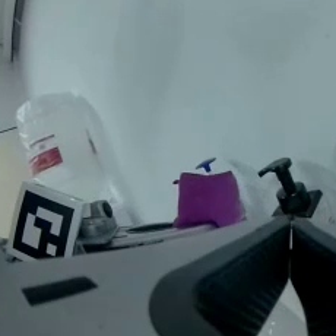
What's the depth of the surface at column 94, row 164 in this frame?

The z-distance from the camera to the surface at column 94, row 164 is 1.000 meters.

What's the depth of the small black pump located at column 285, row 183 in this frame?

The z-distance from the camera to the small black pump located at column 285, row 183 is 0.289 meters.

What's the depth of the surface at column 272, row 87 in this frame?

The z-distance from the camera to the surface at column 272, row 87 is 0.280 meters.

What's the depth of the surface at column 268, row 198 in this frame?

The z-distance from the camera to the surface at column 268, row 198 is 0.378 meters.

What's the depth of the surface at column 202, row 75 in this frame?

The z-distance from the camera to the surface at column 202, row 75 is 0.380 meters.

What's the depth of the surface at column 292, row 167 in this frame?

The z-distance from the camera to the surface at column 292, row 167 is 0.310 meters.

